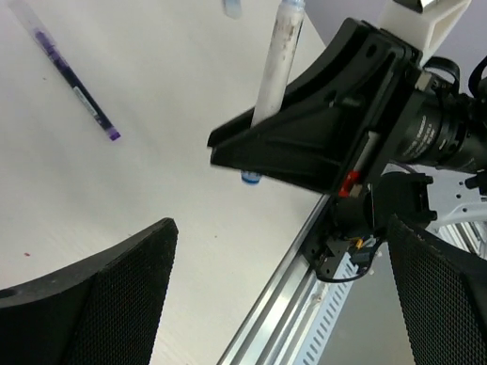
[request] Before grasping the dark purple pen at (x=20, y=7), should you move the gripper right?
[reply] no
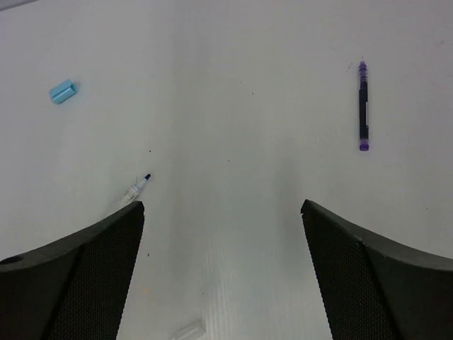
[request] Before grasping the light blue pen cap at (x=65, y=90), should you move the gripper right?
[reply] no
